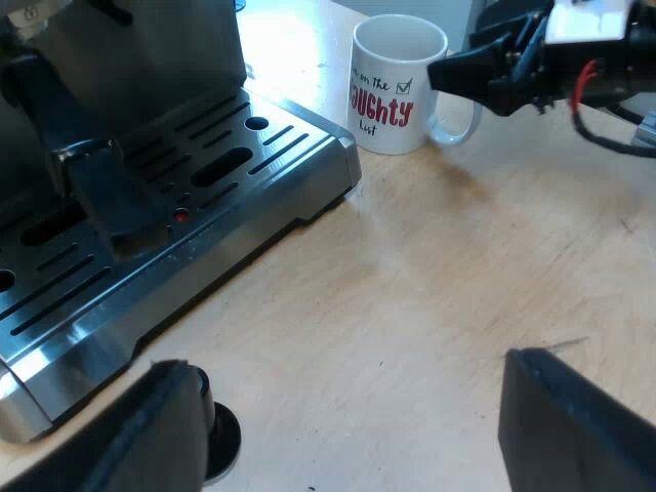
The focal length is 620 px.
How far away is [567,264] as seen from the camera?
48.0cm

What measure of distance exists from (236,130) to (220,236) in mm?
110

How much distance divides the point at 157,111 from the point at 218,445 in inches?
10.40

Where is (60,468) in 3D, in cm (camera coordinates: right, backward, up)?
(-3.5, -8.0, -2.6)

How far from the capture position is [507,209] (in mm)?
520

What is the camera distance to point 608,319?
17.50 inches

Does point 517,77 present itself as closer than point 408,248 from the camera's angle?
Yes

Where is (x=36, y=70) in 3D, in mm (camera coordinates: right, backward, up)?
(-128, -268, 82)

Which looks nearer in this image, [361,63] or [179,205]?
[179,205]

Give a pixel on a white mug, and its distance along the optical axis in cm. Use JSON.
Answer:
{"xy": [394, 87], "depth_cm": 51.2}

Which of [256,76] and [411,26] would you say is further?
[256,76]

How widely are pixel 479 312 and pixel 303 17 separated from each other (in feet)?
1.477

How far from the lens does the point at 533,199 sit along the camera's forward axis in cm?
53.1

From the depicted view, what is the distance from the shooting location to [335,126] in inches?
19.60

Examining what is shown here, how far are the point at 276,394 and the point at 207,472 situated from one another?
0.065m

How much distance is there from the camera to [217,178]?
1.493ft

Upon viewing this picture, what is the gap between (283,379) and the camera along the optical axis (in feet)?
1.302

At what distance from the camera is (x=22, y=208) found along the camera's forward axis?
40.8cm
